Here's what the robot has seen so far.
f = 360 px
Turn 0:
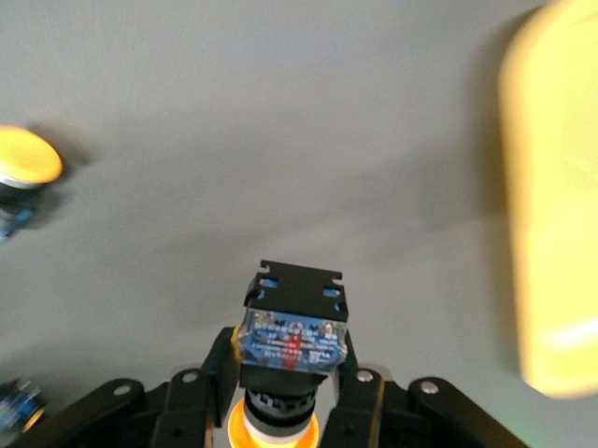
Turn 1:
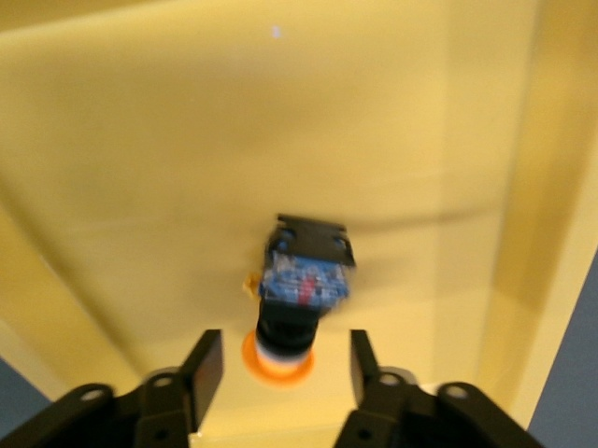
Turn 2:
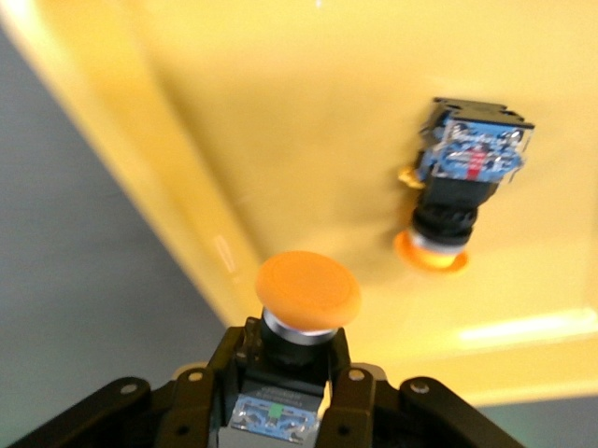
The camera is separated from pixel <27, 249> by 9 inches.
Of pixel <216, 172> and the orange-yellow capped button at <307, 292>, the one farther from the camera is pixel <216, 172>.
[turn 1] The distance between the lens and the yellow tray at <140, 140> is 6 inches.
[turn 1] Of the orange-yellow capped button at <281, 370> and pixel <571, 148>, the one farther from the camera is the orange-yellow capped button at <281, 370>.
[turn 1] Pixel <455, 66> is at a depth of 5 inches.
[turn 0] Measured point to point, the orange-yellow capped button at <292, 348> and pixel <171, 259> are 7 inches apart.
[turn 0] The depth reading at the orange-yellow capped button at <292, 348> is 5 inches.
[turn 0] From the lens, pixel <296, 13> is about 8 inches away.
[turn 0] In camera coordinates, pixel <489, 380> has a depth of 14 inches.
